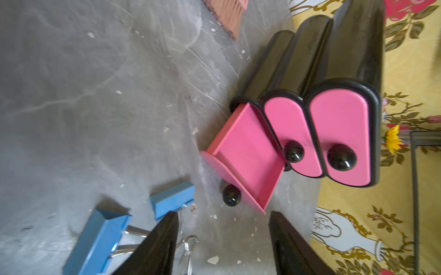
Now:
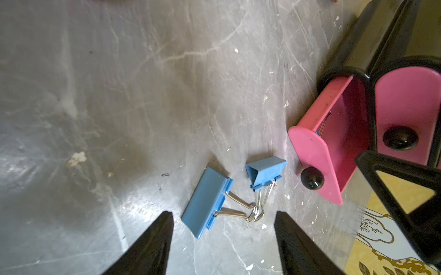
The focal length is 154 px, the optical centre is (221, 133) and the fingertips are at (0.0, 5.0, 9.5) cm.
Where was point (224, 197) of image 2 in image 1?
[121, 235]
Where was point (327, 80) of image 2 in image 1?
[235, 106]
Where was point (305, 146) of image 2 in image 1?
[216, 167]
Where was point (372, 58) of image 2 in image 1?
[264, 88]
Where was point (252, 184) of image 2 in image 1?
[155, 216]
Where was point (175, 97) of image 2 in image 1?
[35, 147]
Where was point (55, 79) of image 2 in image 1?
out of view
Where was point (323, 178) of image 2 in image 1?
[239, 194]
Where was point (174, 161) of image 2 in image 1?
[41, 211]
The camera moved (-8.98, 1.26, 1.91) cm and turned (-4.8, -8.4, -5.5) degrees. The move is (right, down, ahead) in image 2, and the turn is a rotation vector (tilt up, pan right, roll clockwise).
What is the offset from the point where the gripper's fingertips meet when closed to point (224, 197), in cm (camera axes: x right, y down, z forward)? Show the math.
Match in image 1: (121, 235)
Lens distortion: small
Without the rotation = (121, 235) rotated by (4.8, 8.4, 5.5) degrees = (147, 203)
Shift in x = 147 - 224 = -77 px
Pixels from centre = 147 - 221 = -74 px
Depth = (focal length × move right - pixels from centre × move ahead) / shift = (154 × (-8.98) - (-74) × 1.91) / (-77) = (-1382.92 - (-141.34)) / (-77) = -1241.58 / (-77) = 16.1 cm
Right of the camera ≈ 0.3 cm
Down from the camera ≈ 6.3 cm
From the fingertips = (right, down, depth) - fingertips = (0.3, 6.3, 16.1) - (0.0, 5.0, 9.5) = (0.3, 1.3, 6.6) cm
Between the fingers? no
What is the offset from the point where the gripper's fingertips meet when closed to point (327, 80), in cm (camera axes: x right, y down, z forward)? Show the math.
Match in image 1: (235, 106)
Lens distortion: small
Without the rotation = (235, 106) rotated by (4.8, 8.4, 5.5) degrees = (262, 94)
Shift in x = 262 - 327 = -65 px
Pixels from centre = 262 - 221 = 41 px
Depth = (focal length × move right - pixels from centre × move ahead) / shift = (154 × (-8.98) - 41 × 1.91) / (-65) = (-1382.92 - 78.31) / (-65) = -1461.23 / (-65) = 22.5 cm
Right of the camera ≈ 15.6 cm
Down from the camera ≈ -7.2 cm
From the fingertips = (right, down, depth) - fingertips = (15.6, -7.2, 22.5) - (0.0, 5.0, 9.5) = (15.6, -12.2, 13.0) cm
Between the fingers? no
